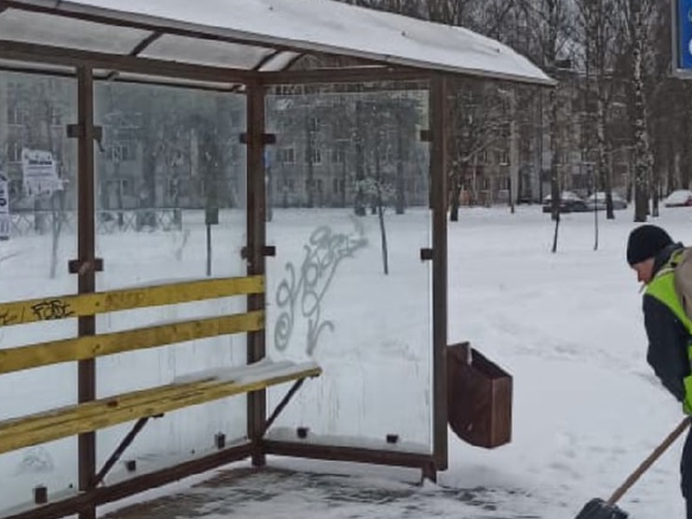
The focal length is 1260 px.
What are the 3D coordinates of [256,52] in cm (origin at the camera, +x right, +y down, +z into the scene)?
(-51, -118, 715)

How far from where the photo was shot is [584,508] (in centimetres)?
548

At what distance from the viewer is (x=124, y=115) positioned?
6.41m

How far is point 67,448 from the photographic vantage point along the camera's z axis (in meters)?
6.12

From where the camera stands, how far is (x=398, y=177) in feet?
22.9

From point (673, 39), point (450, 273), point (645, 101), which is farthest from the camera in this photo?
point (645, 101)

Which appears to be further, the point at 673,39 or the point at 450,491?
the point at 673,39

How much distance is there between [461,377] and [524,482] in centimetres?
67

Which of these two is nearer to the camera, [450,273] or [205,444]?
[205,444]

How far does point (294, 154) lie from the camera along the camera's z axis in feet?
23.9

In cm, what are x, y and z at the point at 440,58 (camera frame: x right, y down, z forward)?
(49, -103, 643)

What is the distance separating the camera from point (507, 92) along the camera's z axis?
4044cm

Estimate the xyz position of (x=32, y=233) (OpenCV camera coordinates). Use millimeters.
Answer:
(-1431, -122, 5834)

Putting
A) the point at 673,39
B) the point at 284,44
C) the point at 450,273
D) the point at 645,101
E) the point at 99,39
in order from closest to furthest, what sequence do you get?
the point at 284,44, the point at 99,39, the point at 673,39, the point at 450,273, the point at 645,101

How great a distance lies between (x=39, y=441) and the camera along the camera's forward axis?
527cm

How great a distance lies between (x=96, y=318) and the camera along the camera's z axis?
6216 millimetres

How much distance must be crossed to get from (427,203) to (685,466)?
7.70ft

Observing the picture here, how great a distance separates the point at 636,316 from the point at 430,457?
6.80 meters

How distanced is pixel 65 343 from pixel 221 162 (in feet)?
5.41

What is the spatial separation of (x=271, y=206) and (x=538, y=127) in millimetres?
35798

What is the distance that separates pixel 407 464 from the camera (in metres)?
6.93

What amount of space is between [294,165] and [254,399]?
1.37m

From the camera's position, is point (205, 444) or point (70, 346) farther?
point (205, 444)
